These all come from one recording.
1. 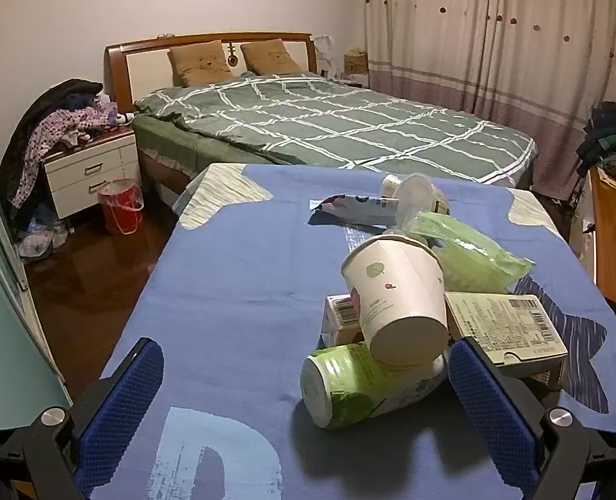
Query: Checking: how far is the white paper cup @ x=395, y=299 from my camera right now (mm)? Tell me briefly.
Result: Depth: 212 mm.
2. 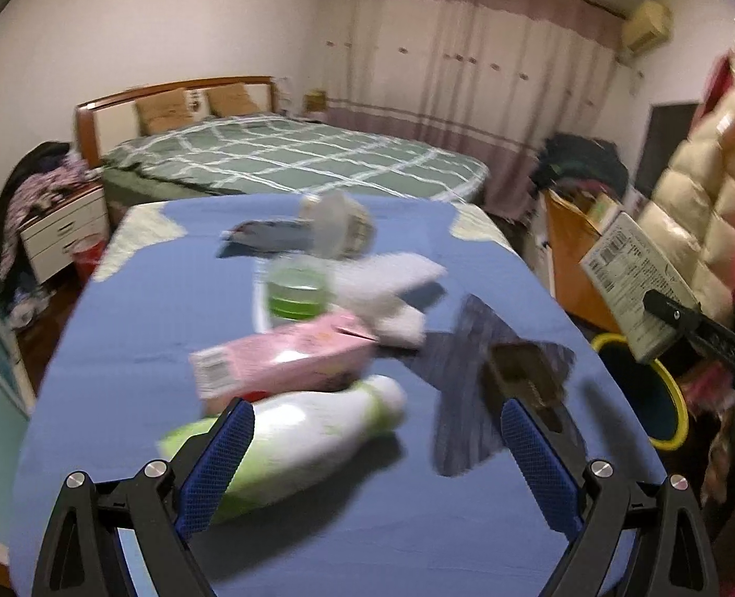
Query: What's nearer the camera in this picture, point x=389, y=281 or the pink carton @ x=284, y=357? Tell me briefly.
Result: Should be the pink carton @ x=284, y=357.
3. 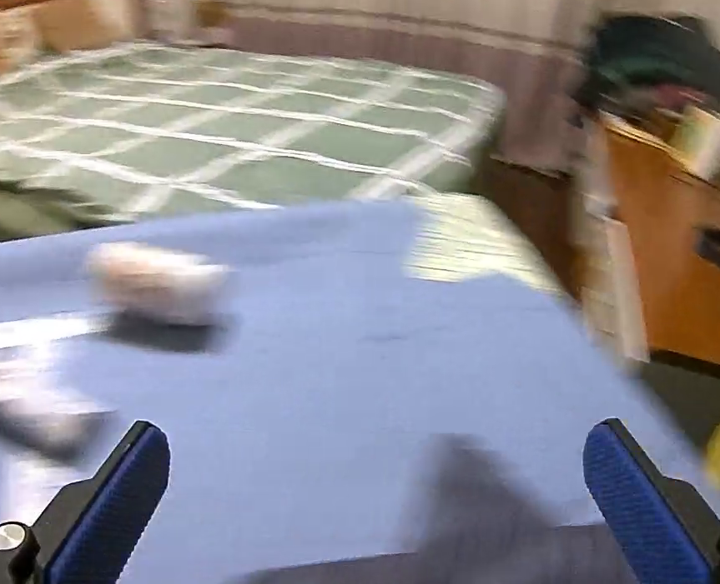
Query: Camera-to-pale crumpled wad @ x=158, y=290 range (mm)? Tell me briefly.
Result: Somewhere near 306 mm.
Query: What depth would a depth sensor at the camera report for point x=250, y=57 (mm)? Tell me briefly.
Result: 2233 mm.
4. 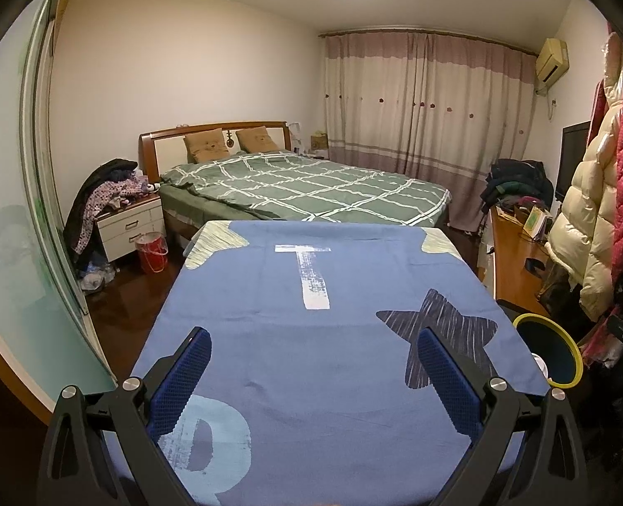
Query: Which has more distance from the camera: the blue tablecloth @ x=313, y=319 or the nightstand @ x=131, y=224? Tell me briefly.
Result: The nightstand lies farther out.
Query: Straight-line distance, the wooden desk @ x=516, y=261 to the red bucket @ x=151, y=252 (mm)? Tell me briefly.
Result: Best guess: 2270 mm.
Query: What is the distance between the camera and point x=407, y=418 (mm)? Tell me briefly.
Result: Depth: 219 mm.
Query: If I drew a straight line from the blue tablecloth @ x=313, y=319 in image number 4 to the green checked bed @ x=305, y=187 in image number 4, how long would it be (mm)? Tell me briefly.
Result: 1469 mm or so.
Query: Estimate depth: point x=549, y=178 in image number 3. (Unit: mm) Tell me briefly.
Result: Depth: 2736 mm.
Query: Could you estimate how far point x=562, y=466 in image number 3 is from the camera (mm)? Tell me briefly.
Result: Its depth is about 251 mm.
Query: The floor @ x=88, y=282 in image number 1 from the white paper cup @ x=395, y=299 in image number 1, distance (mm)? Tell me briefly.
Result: It comes to 1651 mm.
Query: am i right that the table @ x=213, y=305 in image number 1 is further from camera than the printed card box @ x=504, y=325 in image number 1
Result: yes
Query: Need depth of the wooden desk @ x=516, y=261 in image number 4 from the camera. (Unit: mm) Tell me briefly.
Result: About 929 mm.
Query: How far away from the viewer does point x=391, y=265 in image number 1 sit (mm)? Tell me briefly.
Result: 238 mm from the camera.
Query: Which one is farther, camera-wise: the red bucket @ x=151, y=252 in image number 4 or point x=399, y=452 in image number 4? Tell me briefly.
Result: The red bucket @ x=151, y=252 in image number 4 sits farther back.
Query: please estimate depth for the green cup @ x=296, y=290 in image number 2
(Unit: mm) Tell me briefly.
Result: Maybe 225 mm.
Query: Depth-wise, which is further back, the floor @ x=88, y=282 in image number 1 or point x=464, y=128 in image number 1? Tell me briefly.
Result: Point x=464, y=128 in image number 1 lies farther out.
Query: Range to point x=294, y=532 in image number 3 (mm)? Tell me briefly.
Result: Estimated at 214 mm.
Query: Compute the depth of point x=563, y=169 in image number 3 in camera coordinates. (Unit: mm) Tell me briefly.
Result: Roughly 2713 mm.
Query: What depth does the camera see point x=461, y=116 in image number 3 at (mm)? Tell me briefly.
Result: That's 1499 mm.
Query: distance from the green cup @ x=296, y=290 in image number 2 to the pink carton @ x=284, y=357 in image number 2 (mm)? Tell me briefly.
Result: roughly 54 mm
